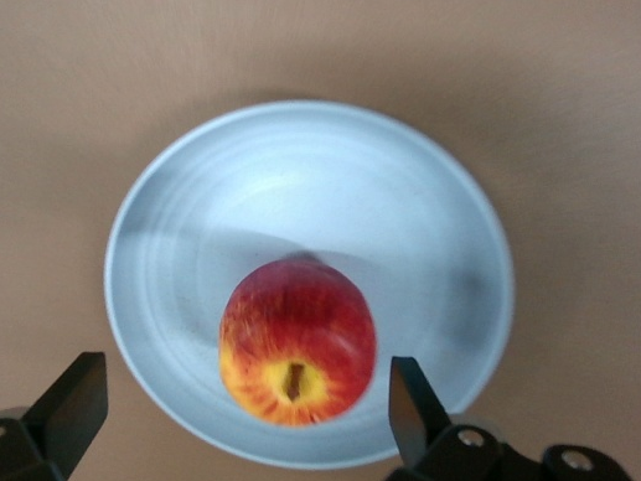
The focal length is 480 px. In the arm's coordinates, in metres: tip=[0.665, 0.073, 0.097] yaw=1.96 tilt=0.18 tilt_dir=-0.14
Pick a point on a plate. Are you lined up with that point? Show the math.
Plate: pixel (334, 181)
Where the gripper would land: (261, 333)
Offset right in the image: about 0.030 m
Offset up in the image: about 0.052 m
Image right, in the arm's axes = (cos(yaw), sin(yaw)) = (cos(1.96), sin(1.96)) = (-0.379, 0.925)
Image up, in the arm's axes = (-sin(yaw), cos(yaw)) = (-0.925, -0.379)
Move = offset right * image right + offset up * image up = 0.030 * (-0.379, 0.925) + 0.052 * (-0.925, -0.379) = (-0.059, 0.008) m
New position = tip + move = (0.665, 0.073) + (-0.059, 0.008) = (0.606, 0.081) m
Length of the move = sqrt((-0.059)^2 + 0.008^2) = 0.060 m
Lined up (within 0.02 m)? 0.060 >= 0.02, so no
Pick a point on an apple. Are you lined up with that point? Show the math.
Apple: pixel (298, 340)
Where the gripper would land: (261, 333)
Offset right in the image: about 0.015 m
Offset up in the image: about -0.002 m
Image right, in the arm's axes = (cos(yaw), sin(yaw)) = (cos(1.96), sin(1.96)) = (-0.379, 0.925)
Image up, in the arm's axes = (-sin(yaw), cos(yaw)) = (-0.925, -0.379)
Move = offset right * image right + offset up * image up = 0.015 * (-0.379, 0.925) + (-0.002) * (-0.925, -0.379) = (-0.004, 0.015) m
New position = tip + move = (0.665, 0.073) + (-0.004, 0.015) = (0.661, 0.088) m
Length of the move = sqrt((-0.004)^2 + 0.015^2) = 0.016 m
Lined up (within 0.02 m)? 0.016 < 0.02, so yes
